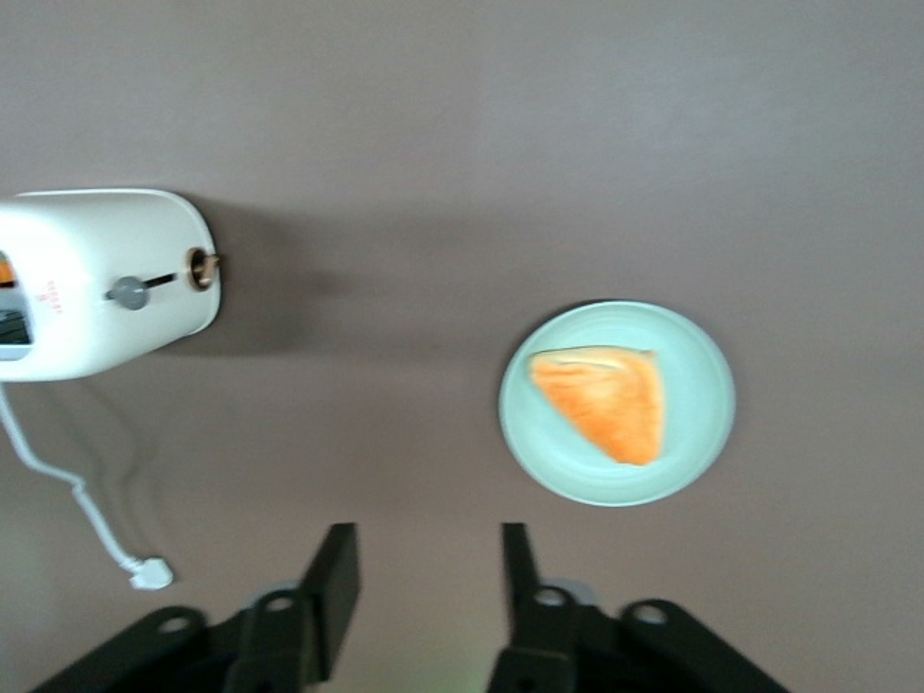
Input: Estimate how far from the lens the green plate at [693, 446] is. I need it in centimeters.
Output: 51.1 centimeters or so.
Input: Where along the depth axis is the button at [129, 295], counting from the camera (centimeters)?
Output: I'd say 38.8 centimeters.
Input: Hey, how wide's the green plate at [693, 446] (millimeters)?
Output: 212 millimeters, roughly.
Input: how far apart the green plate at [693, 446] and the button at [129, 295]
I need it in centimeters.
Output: That's roughly 48.1 centimeters.
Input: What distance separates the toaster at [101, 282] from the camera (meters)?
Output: I'd estimate 0.384 meters.
